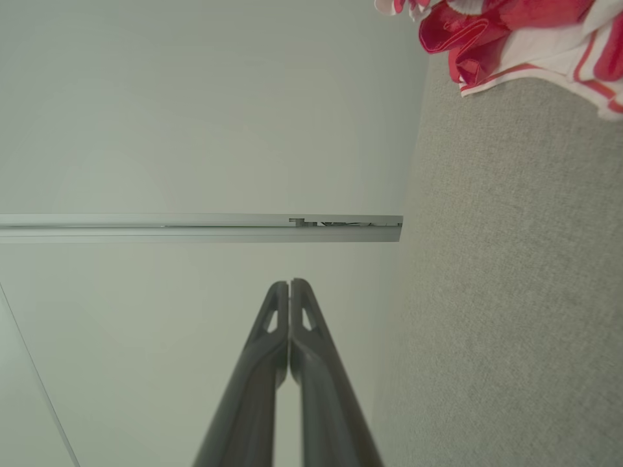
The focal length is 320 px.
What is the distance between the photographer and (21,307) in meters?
0.759

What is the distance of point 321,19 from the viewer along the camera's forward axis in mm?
621

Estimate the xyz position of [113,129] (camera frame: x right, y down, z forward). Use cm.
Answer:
(-41.6, -22.0, 64.7)

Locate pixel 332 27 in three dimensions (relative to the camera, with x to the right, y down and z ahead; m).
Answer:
(0.037, -0.387, 0.628)

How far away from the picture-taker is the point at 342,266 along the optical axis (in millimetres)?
802

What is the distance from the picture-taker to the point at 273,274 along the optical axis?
788 mm

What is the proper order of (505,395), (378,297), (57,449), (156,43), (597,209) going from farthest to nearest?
(57,449), (378,297), (156,43), (505,395), (597,209)

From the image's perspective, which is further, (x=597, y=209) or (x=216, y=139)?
(x=216, y=139)

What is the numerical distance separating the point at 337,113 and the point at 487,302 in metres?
0.549

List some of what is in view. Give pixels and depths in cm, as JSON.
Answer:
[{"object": "garment", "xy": [550, 39], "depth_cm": 17.1}]

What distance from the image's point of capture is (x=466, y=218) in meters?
0.253

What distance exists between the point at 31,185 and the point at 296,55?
0.646 metres

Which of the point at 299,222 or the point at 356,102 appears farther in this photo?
the point at 299,222

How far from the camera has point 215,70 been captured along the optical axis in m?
0.633

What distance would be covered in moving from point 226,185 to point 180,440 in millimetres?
863

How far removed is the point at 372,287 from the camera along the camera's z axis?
0.826 metres

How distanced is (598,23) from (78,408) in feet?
4.260

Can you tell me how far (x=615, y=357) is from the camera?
0.439ft
